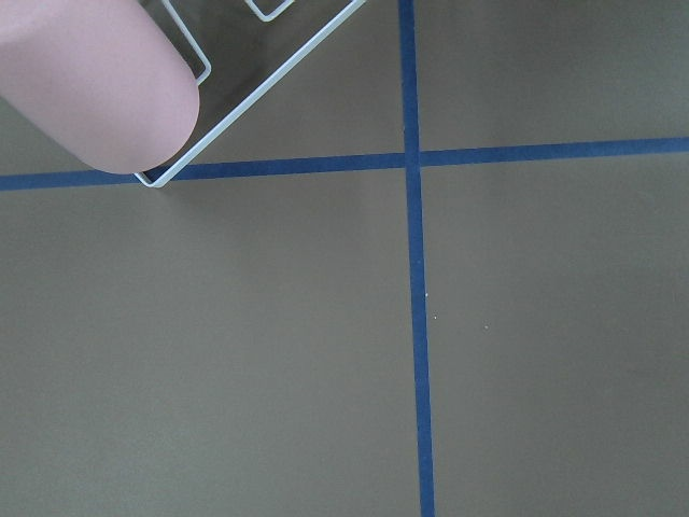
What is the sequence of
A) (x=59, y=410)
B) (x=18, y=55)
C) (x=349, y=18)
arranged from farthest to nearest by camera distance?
1. (x=59, y=410)
2. (x=349, y=18)
3. (x=18, y=55)

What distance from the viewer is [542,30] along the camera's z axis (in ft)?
1.054

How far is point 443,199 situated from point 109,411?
0.269m

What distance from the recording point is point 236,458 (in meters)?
0.346

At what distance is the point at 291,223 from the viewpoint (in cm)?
33.2

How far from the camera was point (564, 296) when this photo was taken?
336mm

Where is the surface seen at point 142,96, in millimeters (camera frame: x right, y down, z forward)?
(-93, -76, 230)

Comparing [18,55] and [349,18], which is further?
[349,18]

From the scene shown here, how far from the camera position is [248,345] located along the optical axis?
0.339 metres

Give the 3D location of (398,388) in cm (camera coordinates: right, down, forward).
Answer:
(3.7, 8.6, 34.1)

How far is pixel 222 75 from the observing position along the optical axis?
32.3 centimetres

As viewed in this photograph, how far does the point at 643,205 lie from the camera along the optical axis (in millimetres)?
330

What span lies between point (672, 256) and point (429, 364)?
0.582 ft

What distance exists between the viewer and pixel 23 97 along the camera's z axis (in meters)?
0.201

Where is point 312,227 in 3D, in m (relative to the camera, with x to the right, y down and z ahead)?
(-0.021, -0.022, 0.332)

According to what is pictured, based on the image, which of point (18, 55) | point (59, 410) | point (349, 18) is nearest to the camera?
point (18, 55)

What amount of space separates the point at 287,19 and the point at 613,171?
23.3 cm

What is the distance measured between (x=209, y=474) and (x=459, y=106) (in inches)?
11.84

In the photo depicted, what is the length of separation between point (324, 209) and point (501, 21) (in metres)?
0.166

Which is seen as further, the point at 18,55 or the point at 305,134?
the point at 305,134

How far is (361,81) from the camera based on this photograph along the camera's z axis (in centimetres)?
32.4

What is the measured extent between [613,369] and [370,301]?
171 mm
